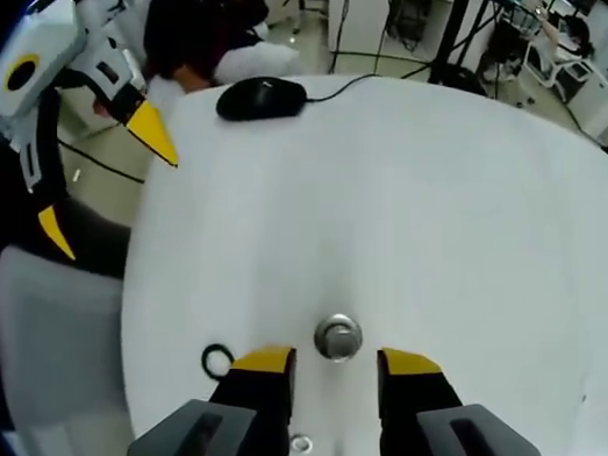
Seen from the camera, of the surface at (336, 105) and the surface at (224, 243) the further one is the surface at (336, 105).
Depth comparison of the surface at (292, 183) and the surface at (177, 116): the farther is the surface at (177, 116).
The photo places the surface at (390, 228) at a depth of 21 centimeters.
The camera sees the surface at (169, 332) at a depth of 20 centimeters.
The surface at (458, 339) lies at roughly 17 centimeters from the camera.
